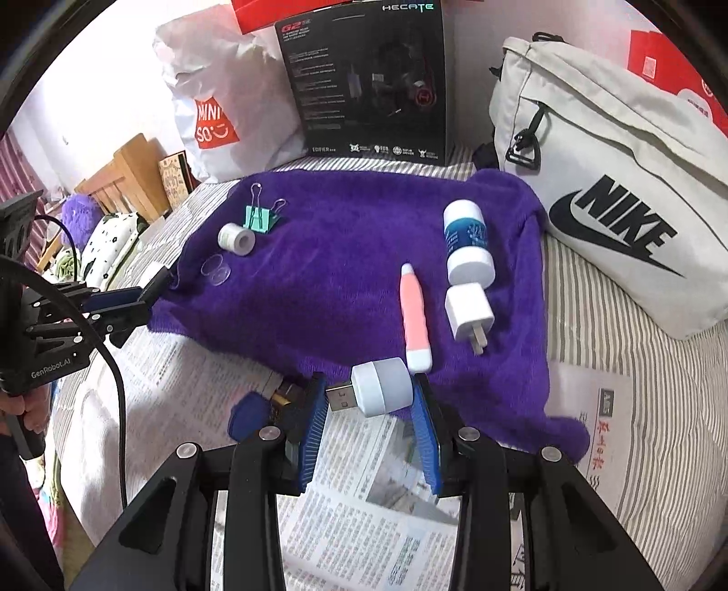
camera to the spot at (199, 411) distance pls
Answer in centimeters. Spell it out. eighteen centimetres
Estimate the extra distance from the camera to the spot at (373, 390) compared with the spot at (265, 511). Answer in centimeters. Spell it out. six centimetres
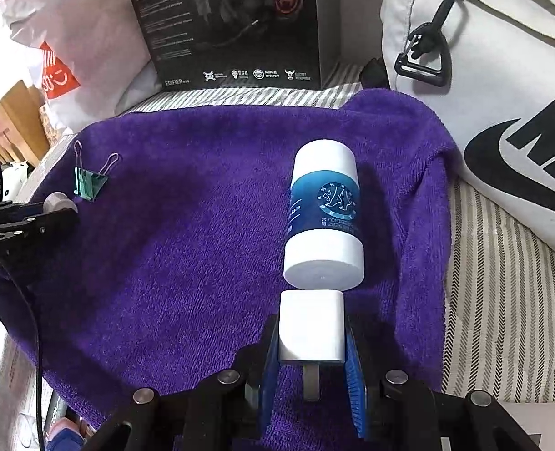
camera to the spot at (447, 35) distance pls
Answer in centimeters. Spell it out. eleven centimetres
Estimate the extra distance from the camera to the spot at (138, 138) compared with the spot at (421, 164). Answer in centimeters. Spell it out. nine centimetres
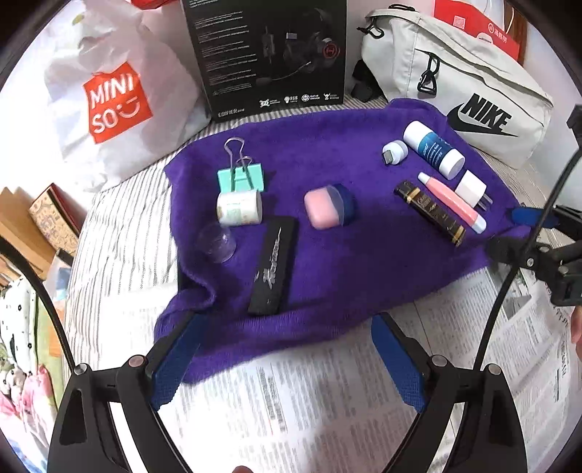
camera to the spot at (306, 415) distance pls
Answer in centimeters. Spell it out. twelve centimetres
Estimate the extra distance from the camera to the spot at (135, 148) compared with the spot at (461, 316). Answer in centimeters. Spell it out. eight centimetres
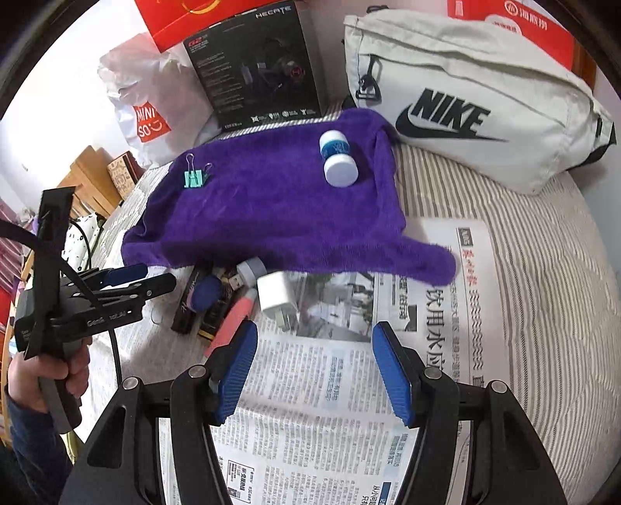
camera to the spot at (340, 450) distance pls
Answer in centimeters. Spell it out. thirteen centimetres
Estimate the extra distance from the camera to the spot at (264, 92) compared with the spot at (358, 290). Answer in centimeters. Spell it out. fourteen centimetres
